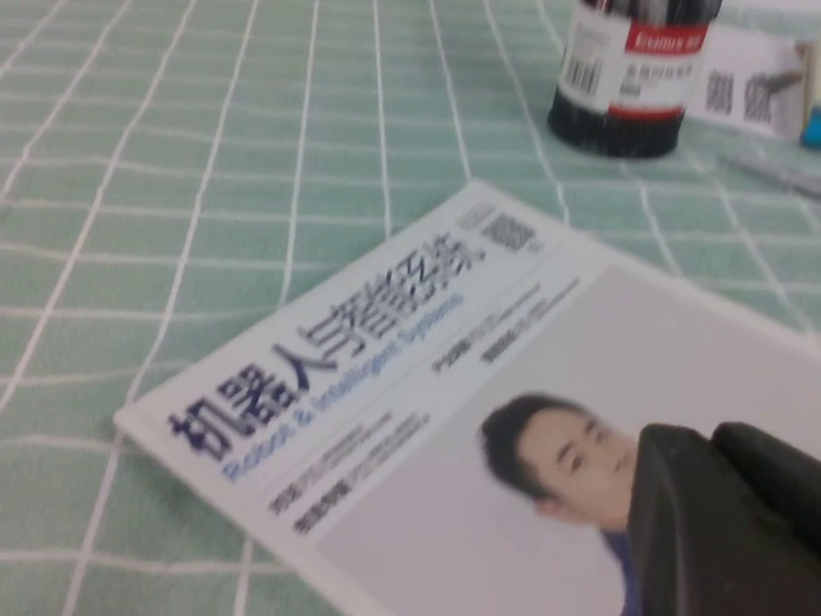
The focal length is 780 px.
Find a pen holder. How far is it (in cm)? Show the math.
Position in the image: (629, 78)
Opposite edges: (564, 53), (691, 84)
Size in the image = √((691 - 564)² + (84 - 53)²) = 131 px
Actual size ≈ 7.7 cm
Distance = focal length × actual size / size in the image = 780 × 7.7 / 131 = 45.8 cm
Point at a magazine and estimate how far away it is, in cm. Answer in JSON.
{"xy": [423, 385], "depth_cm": 29.1}
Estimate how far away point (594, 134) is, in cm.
47.8
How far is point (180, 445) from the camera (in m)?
0.261
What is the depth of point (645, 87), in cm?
45.5
